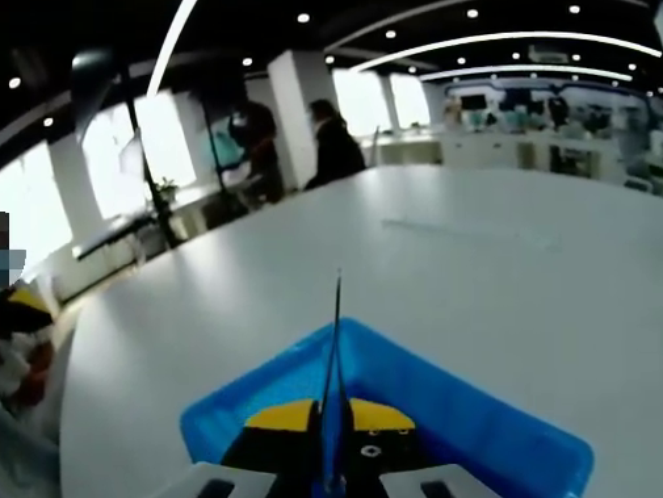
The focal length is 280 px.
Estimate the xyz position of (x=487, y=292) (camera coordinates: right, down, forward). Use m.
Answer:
(0.158, 0.042, 0.247)

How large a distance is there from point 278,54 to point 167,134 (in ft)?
6.688

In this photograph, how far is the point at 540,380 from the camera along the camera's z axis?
139 mm

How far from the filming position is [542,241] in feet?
1.017

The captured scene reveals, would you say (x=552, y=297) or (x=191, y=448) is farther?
(x=552, y=297)

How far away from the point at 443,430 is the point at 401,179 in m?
0.789

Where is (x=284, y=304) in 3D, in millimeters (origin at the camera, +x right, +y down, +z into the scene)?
(-54, 63, 308)

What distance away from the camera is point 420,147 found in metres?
2.897

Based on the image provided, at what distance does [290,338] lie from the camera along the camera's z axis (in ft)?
0.820

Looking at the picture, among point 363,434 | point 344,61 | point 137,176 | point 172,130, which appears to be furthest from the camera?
point 344,61

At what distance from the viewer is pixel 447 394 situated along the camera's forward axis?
0.369 feet

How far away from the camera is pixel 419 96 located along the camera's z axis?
5.515 m

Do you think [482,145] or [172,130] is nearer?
[482,145]

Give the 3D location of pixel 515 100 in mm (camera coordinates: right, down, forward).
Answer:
(3486, -2887, 3889)

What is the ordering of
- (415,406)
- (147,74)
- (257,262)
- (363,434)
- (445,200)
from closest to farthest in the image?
(363,434)
(415,406)
(257,262)
(445,200)
(147,74)

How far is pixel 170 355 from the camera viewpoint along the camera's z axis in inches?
9.87

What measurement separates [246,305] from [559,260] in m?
0.395

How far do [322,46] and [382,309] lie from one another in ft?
15.128

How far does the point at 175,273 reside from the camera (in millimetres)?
479

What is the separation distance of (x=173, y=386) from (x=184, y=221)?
9.761 ft

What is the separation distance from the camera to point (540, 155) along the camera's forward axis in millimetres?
2709

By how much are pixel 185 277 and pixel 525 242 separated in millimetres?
551

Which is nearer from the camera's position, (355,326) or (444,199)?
(355,326)
